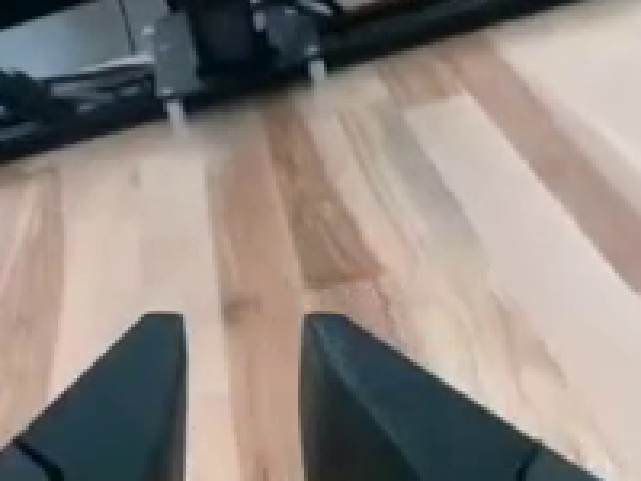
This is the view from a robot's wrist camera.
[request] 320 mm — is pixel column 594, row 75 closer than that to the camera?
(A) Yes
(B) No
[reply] B
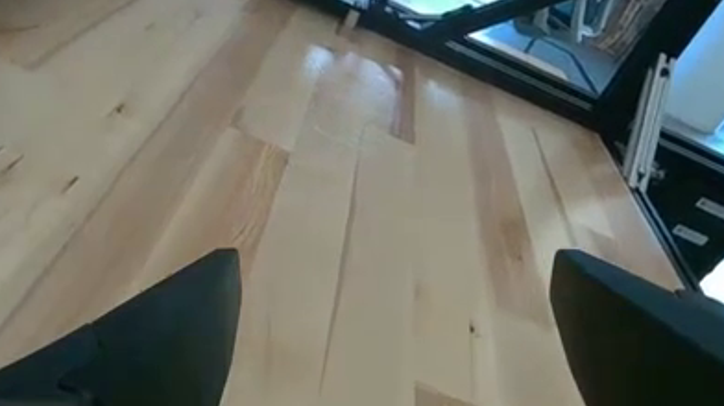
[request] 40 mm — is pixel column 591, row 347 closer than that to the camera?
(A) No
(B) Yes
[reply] A
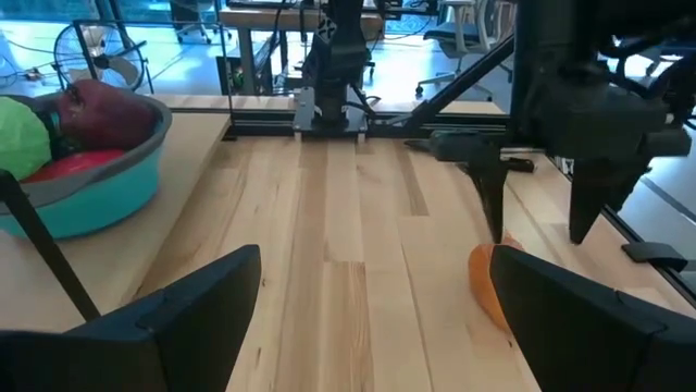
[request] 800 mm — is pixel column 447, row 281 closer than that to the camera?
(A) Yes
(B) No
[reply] A
